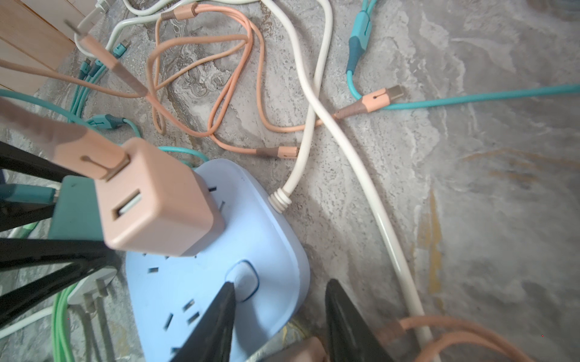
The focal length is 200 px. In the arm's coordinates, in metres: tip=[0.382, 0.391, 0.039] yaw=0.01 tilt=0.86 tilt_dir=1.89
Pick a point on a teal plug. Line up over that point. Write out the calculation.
Teal plug: pixel (361, 28)
Going straight down, the gripper lands at: (273, 292)
Error right in the picture ≈ 0.059 m
Error up in the picture ≈ 0.147 m
Picture right, in the arm's axes = (cos(yaw), sin(yaw)) = (cos(0.01), sin(0.01)) = (1.000, 0.010)
Picture up, in the arm's axes = (-sin(yaw), cos(yaw)) = (-0.010, 1.000)
Move = error right × picture right + error up × picture up = 0.059 × (1.000, 0.010) + 0.147 × (-0.010, 1.000) = (0.058, 0.148) m
Goal = tip + move = (0.382, 0.391) + (0.058, 0.148) = (0.440, 0.539) m
Length of the move = √(0.058² + 0.148²) = 0.159 m
Lined up to begin with (within 0.02 m)? 0.159 ≥ 0.02, so no
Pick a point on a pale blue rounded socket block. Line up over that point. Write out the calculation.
Pale blue rounded socket block: pixel (174, 285)
Going straight down, the gripper lands at: (273, 292)
Error right in the picture ≈ -0.056 m
Error up in the picture ≈ 0.002 m
Picture right, in the arm's axes = (cos(yaw), sin(yaw)) = (cos(0.01), sin(0.01)) = (1.000, 0.010)
Picture up, in the arm's axes = (-sin(yaw), cos(yaw)) = (-0.010, 1.000)
Move = error right × picture right + error up × picture up = -0.056 × (1.000, 0.010) + 0.002 × (-0.010, 1.000) = (-0.056, 0.001) m
Goal = tip + move = (0.382, 0.391) + (-0.056, 0.001) = (0.326, 0.392) m
Length of the move = √((-0.056)² + 0.001²) = 0.056 m
Lined up to begin with (within 0.02 m)? 0.056 ≥ 0.02, so no
